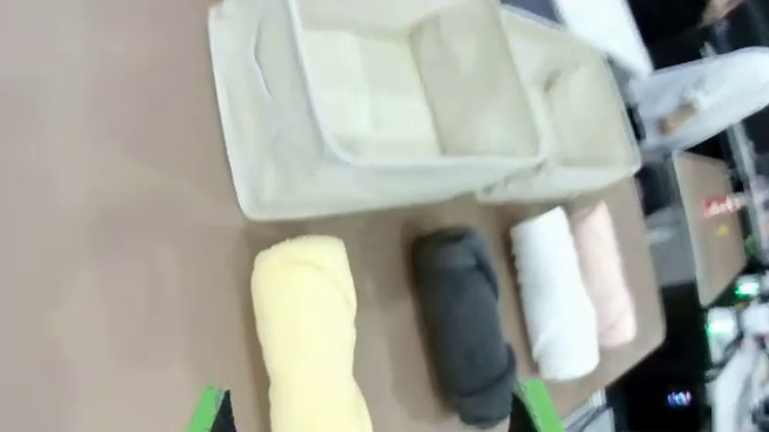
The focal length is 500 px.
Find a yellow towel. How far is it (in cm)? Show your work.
Pixel: (311, 386)
Endpoints: (269, 380), (352, 368)
Apparent size = √((352 − 269)² + (380 − 368)²) = 84 px
Physical size ≈ 6.4 cm
Distance from the camera = focal length × physical size / apparent size = 500 × 6.4 / 84 = 38.1 cm
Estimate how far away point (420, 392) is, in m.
0.497
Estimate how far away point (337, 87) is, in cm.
50.0
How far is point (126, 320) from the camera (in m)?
0.342
